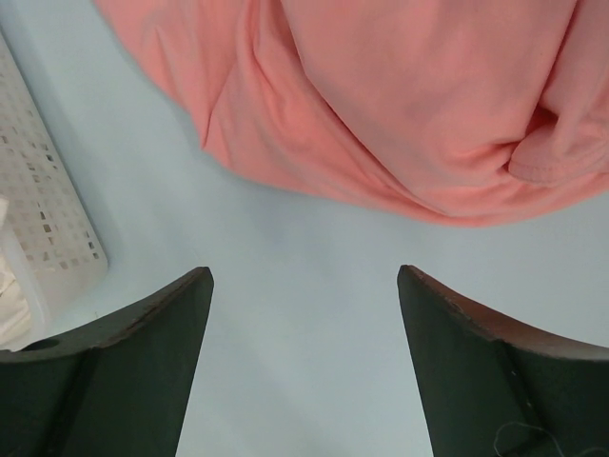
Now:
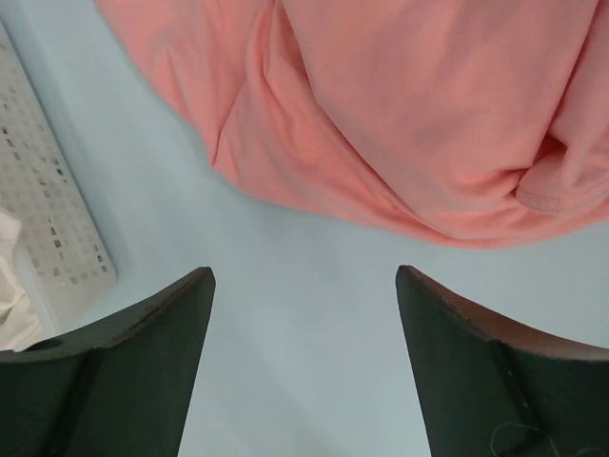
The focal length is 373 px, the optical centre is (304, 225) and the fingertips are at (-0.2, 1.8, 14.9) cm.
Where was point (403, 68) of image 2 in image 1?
[393, 41]
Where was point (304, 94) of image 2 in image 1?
[294, 72]
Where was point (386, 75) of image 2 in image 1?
[376, 48]
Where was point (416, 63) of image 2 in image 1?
[406, 35]
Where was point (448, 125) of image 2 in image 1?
[439, 97]
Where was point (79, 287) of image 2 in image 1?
[69, 272]
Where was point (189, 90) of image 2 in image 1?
[179, 71]
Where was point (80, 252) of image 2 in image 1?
[70, 238]
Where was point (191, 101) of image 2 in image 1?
[181, 82]
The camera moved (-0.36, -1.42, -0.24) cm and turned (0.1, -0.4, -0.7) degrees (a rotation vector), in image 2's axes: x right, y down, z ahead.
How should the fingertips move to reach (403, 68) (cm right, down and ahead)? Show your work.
In image 1: (393, 41)
Lens distortion: small
With the camera's turn undone = (393, 41) rotated by (-0.1, 0.4, 0.7) degrees = (398, 43)
Shift in y = 43 - 68 = -25 px
Pixels from centre = 43 - 225 = -182 px
Depth = (focal length * move down - pixels from centre * move ahead) / shift = (373 * (-1.42) - (-182) * (-0.24)) / (-25) = (-529.66 - 43.68) / (-25) = -573.34 / (-25) = 22.9 cm
Right of the camera = (x - centre x) * depth / focal length = (403 - 304) * 22.9 / 373 = 6.1 cm
Down from the camera = (y - centre y) * depth / focal length = (68 - 225) * 22.9 / 373 = -9.6 cm
Offset = (right, down, depth) - fingertips = (6.1, -9.6, 22.9) - (-0.2, 1.8, 14.9) = (6.3, -11.4, 8.0) cm
Between the fingers? no
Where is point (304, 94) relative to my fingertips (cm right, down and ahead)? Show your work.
In image 1: (294, 72)
Lens distortion: small
With the camera's turn undone = (294, 72) rotated by (-0.1, 0.4, 0.7) degrees = (298, 73)
Shift in y = 73 - 94 = -21 px
Pixels from centre = 73 - 225 = -152 px
Depth = (focal length * move down - pixels from centre * move ahead) / shift = (373 * (-1.42) - (-152) * (-0.24)) / (-21) = (-529.66 - 36.48) / (-21) = -566.14 / (-21) = 27.0 cm
Right of the camera = (x - centre x) * depth / focal length = (304 - 304) * 27.0 / 373 = 0.0 cm
Down from the camera = (y - centre y) * depth / focal length = (94 - 225) * 27.0 / 373 = -9.5 cm
Offset = (right, down, depth) - fingertips = (0.0, -9.5, 27.0) - (-0.2, 1.8, 14.9) = (0.2, -11.3, 12.1) cm
Between the fingers? no
